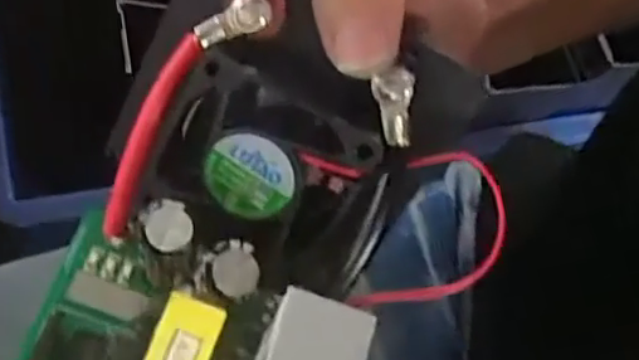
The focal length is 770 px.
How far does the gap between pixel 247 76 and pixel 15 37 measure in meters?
0.40

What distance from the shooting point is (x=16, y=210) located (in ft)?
1.87

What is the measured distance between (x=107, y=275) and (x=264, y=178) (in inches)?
2.38

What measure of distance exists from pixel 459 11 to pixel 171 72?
103 millimetres

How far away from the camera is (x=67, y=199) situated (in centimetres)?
57.9

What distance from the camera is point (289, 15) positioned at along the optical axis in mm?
236

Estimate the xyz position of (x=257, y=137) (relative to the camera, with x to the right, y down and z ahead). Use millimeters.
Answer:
(-19, -13, 230)

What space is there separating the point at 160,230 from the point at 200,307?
29 mm

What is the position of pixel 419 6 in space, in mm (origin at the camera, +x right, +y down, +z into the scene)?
(31, -55, 252)

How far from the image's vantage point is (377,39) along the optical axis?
22.2 centimetres

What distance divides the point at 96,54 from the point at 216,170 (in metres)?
0.40

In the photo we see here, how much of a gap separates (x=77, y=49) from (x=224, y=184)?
401 mm

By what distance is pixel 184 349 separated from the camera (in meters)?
0.19

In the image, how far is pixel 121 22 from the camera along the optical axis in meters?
0.57

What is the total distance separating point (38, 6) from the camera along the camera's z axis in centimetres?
55.7

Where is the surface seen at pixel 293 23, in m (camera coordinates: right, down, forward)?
(-0.008, -0.048, 0.237)

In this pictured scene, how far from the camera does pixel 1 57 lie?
1.835 ft

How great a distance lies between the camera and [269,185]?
236 mm
